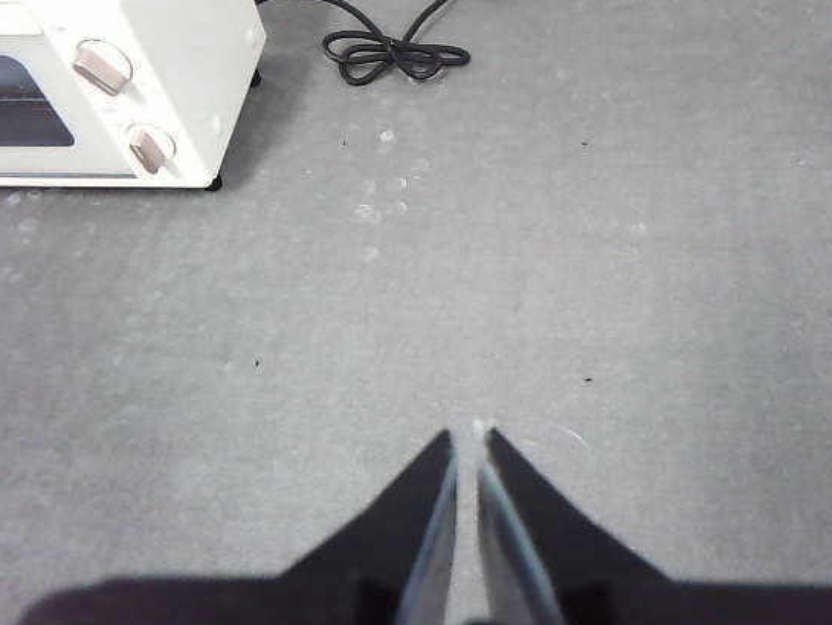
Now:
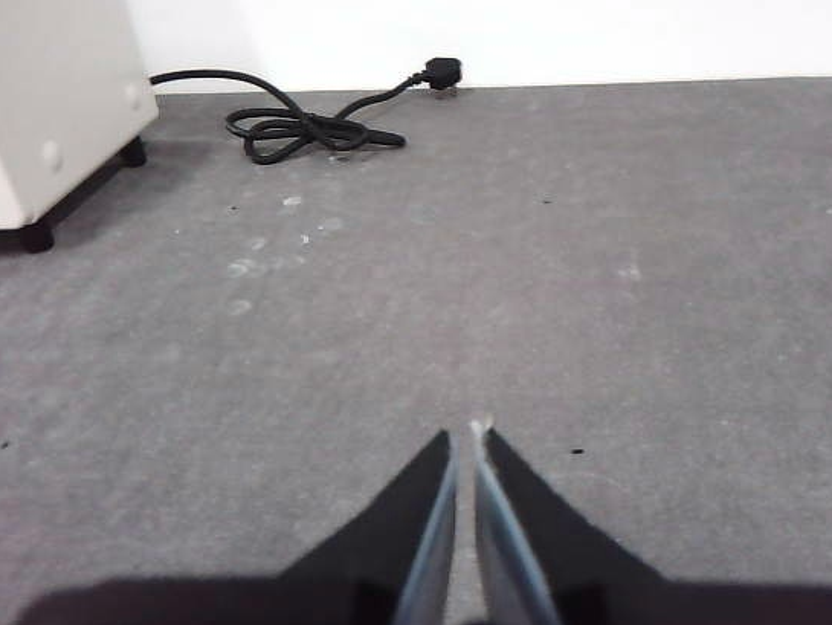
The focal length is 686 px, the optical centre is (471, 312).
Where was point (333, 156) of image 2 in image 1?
[411, 77]
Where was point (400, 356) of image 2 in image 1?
[481, 301]
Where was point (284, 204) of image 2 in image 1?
[381, 139]
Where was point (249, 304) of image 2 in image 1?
[376, 251]
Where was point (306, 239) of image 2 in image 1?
[403, 183]
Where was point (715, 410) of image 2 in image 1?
[674, 351]
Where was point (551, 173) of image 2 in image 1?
[591, 105]
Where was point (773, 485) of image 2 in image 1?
[696, 405]
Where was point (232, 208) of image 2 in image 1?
[343, 144]
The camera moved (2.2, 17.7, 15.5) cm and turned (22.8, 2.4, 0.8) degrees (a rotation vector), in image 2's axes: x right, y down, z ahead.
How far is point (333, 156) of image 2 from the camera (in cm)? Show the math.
In image 1: (411, 77)
Lens distortion: small
Without the rotation = (411, 77) rotated by (-22.8, -2.4, -0.8) degrees = (384, 359)
Shift in y = 359 - 156 = 203 px
Pixels from centre = 359 - 312 = 47 px
Depth = (focal length · move down - pixels from centre · move ahead) / shift = (686 · 17.7 - 47 · 15.5) / 203 = (12142.2 - 728.5) / 203 = 11413.7 / 203 = 56.2 cm
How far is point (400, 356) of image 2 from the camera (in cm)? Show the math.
In image 1: (481, 301)
Lens distortion: small
Without the rotation = (481, 301) rotated by (-22.8, -2.4, -0.8) degrees = (453, 588)
Shift in y = 588 - 356 = 232 px
Pixels from centre = 588 - 312 = 276 px
Depth = (focal length · move down - pixels from centre · move ahead) / shift = (686 · 17.7 - 276 · 15.5) / 232 = (12142.2 - 4278) / 232 = 7864.2 / 232 = 33.9 cm
